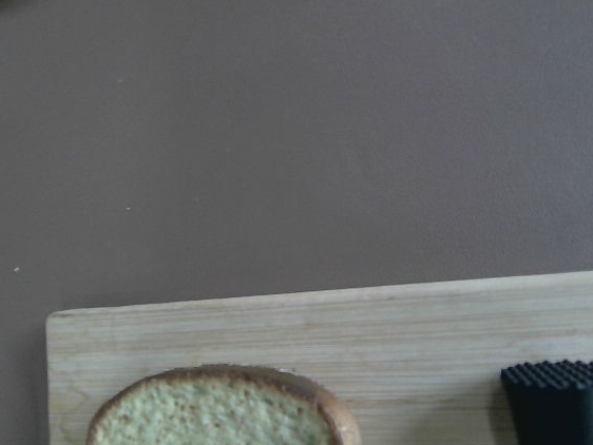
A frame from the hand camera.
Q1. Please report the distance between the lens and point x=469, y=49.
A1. 20 centimetres

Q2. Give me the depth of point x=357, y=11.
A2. 21 centimetres

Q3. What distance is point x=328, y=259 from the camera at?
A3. 20 centimetres

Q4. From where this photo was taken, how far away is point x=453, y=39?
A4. 20 centimetres

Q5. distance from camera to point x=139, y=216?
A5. 22 centimetres

